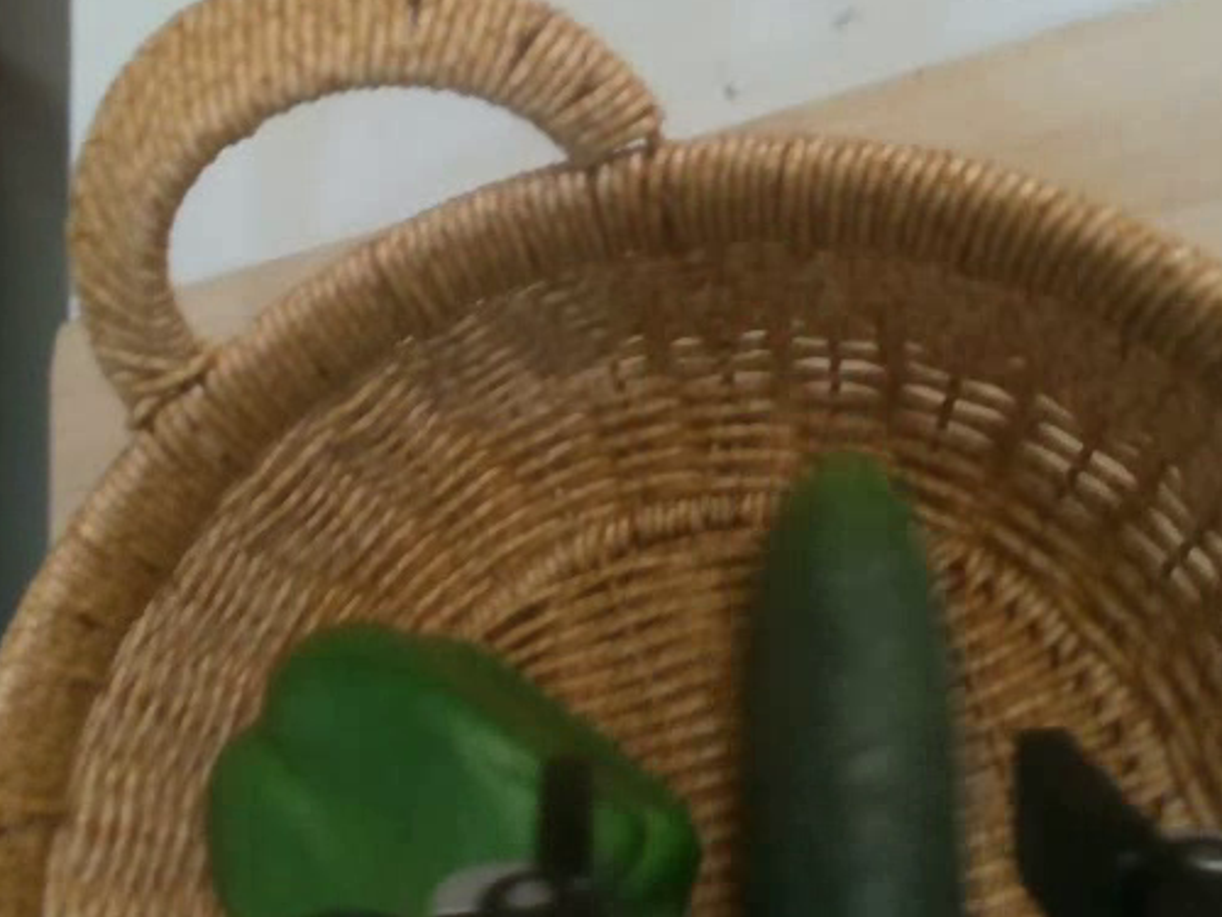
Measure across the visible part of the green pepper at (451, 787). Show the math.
Actual size ≈ 8.1 cm
Opposite edges: (208, 798), (657, 779)
Apparent size = √((657 − 208)² + (798 − 779)²) = 449 px
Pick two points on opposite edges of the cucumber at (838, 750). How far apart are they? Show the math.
Actual size ≈ 3.4 cm
Opposite edges: (749, 750), (954, 750)
Apparent size = 954 − 749 = 205 px
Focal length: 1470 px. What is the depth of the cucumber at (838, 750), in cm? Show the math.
Distance = focal length × actual size / apparent size = 1470 × 3.4 / 205 = 24.4 cm
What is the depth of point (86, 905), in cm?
26.4
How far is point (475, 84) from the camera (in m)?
0.229
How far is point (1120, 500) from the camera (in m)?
0.250
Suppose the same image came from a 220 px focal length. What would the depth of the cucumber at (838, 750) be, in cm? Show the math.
Distance = focal length × actual size / apparent size = 220 × 3.4 / 205 = 3.6 cm
